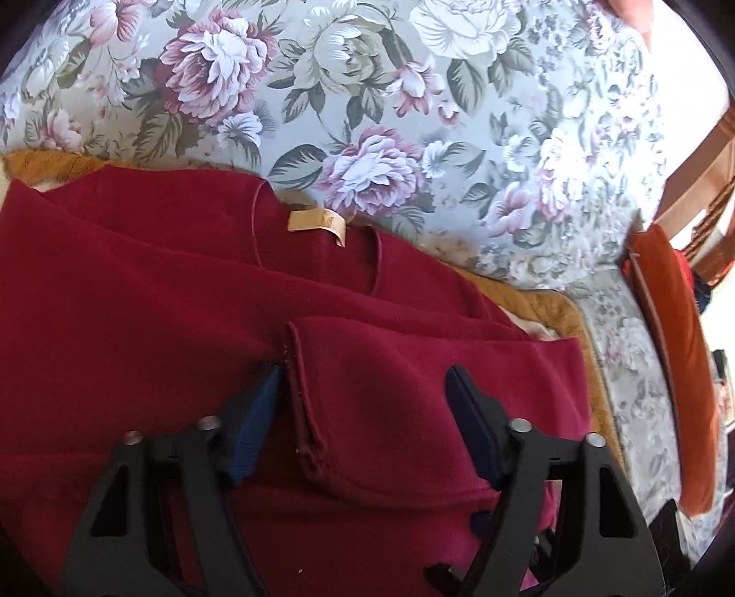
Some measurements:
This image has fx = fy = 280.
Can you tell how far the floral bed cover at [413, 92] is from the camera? 171mm or so.
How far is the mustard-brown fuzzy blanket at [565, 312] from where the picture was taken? 347mm.
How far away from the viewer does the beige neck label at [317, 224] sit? Around 187mm.
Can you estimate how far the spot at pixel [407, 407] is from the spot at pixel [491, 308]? The distance is about 169mm.
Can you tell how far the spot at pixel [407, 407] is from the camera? 118mm.
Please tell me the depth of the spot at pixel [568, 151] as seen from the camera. Looks like 247mm.
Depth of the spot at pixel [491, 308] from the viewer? Close to 248mm.
